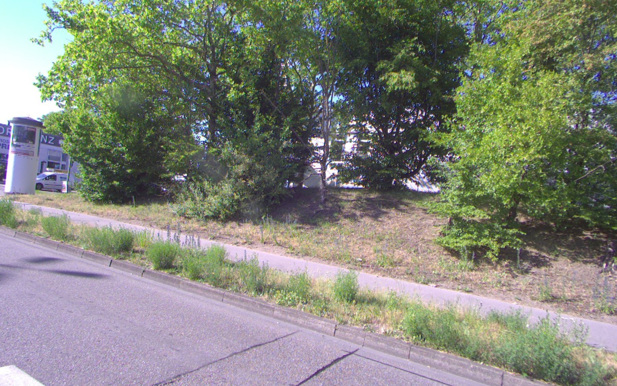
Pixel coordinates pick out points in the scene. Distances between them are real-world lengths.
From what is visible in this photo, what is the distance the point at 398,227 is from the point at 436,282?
339 cm

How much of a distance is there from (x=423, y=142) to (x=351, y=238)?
4.63 m

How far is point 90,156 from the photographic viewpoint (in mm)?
18058

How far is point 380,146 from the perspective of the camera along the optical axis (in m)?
15.9

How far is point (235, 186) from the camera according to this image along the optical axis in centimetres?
1375

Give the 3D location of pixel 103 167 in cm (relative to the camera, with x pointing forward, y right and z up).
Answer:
(1672, -887, 108)

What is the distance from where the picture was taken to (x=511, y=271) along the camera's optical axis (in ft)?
30.4

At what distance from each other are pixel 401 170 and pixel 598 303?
9.48 meters

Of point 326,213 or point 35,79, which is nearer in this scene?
point 326,213

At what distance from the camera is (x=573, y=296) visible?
26.5ft

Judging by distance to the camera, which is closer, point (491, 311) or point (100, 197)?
point (491, 311)

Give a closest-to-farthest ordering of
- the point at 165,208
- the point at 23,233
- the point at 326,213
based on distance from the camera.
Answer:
the point at 23,233
the point at 326,213
the point at 165,208

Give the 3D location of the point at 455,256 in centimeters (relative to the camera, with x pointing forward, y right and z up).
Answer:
(1012, 380, -157)

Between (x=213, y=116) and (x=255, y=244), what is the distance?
783 cm

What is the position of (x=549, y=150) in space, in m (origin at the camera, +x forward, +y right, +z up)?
(9.10, 5.48, 0.91)

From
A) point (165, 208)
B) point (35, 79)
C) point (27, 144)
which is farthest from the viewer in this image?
point (35, 79)

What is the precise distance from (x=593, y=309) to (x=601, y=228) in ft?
13.9

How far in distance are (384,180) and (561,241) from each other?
23.7 ft

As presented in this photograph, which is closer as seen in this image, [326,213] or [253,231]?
[253,231]

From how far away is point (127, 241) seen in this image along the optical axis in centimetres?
837

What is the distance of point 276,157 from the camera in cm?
1509

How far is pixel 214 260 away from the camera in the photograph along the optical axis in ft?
25.3

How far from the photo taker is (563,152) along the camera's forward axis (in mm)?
8769
